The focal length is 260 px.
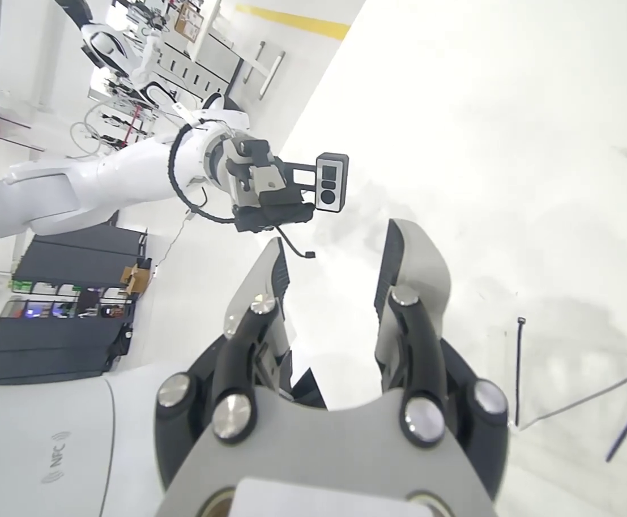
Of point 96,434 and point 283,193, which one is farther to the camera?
point 96,434

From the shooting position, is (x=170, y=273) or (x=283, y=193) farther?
(x=170, y=273)

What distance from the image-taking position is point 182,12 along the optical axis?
203.4cm

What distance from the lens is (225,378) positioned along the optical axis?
0.237ft

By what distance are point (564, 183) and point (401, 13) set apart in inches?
15.41

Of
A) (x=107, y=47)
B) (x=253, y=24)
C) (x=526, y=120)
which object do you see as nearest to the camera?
(x=526, y=120)

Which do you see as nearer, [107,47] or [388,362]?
[388,362]

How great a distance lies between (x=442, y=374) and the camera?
0.215 ft

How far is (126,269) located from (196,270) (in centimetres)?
217.4

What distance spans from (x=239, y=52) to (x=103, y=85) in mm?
3723

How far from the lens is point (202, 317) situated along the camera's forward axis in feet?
8.343

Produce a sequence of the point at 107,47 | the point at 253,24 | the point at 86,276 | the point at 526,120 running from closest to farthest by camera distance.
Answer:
1. the point at 526,120
2. the point at 107,47
3. the point at 253,24
4. the point at 86,276

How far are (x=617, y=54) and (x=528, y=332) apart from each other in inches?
10.00

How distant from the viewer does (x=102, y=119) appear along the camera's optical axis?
4.601 meters

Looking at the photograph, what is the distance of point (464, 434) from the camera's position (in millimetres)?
62

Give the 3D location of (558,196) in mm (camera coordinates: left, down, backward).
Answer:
(-219, -56, -207)

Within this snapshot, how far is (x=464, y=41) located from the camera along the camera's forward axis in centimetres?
29.2

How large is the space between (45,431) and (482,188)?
1.634 ft

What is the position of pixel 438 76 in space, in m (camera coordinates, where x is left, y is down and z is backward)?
(-0.171, -0.250, -0.313)

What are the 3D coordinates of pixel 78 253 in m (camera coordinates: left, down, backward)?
(3.456, -0.107, -4.009)

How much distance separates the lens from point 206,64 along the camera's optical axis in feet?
9.188

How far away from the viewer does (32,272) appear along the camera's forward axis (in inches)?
144.19

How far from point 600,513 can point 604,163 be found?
10.08 inches
